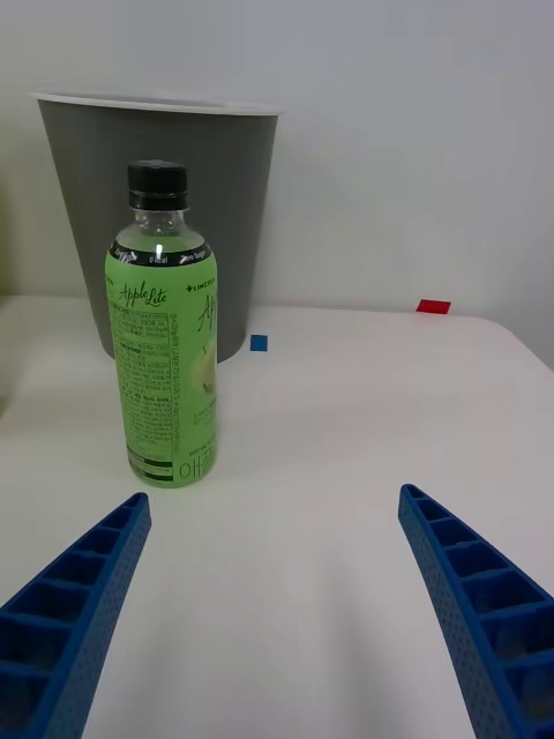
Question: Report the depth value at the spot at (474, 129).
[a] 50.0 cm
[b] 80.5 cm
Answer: [a]

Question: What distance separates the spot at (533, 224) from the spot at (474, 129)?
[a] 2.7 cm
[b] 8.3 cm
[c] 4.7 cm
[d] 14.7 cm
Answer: [d]

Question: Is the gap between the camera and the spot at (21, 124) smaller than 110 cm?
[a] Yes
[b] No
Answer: [a]

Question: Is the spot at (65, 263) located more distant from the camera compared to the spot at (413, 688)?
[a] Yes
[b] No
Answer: [a]

